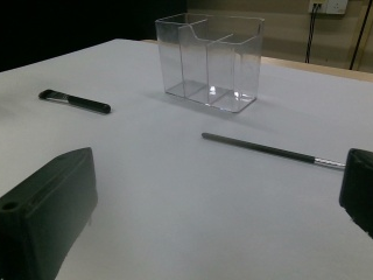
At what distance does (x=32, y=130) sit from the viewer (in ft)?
1.043

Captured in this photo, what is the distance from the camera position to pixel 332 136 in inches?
10.15

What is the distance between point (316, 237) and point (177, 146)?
0.492ft

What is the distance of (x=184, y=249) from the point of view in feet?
0.554

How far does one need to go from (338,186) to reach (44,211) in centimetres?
21.2

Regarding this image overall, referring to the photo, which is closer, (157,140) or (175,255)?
(175,255)

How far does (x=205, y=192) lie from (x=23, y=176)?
17.6 centimetres

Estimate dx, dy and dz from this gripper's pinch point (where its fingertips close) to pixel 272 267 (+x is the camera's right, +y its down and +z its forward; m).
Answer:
(0.040, 0.072, 0.041)

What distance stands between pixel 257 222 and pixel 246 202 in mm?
20

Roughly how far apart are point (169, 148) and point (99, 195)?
0.271 ft

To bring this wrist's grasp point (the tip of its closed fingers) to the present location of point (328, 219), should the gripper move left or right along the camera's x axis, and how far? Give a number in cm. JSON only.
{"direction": "right", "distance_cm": 8.9}

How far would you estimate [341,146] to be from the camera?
24.3 centimetres

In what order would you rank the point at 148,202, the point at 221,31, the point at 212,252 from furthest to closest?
1. the point at 221,31
2. the point at 148,202
3. the point at 212,252

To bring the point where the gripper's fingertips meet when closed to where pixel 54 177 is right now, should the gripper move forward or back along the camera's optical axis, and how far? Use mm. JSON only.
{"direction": "back", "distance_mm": 44}

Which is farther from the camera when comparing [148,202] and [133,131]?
[133,131]

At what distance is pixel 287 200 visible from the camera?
0.635 ft

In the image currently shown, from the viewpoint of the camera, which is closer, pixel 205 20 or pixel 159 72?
pixel 205 20

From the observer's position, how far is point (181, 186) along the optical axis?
8.59 inches

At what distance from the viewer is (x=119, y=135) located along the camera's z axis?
11.54 inches

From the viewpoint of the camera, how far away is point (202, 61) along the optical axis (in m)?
0.304

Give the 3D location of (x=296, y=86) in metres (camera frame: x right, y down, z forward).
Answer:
(0.161, -0.078, 0.364)

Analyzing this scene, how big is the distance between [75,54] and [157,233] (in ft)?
1.813

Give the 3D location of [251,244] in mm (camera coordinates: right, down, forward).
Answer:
(43, 69, 167)

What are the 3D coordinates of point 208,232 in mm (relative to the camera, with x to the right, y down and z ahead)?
(15, 65, 178)

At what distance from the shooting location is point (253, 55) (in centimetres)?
29.1

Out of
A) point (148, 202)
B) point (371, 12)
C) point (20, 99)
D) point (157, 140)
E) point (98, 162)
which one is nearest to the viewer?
point (148, 202)

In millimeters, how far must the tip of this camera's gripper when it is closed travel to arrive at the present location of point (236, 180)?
114
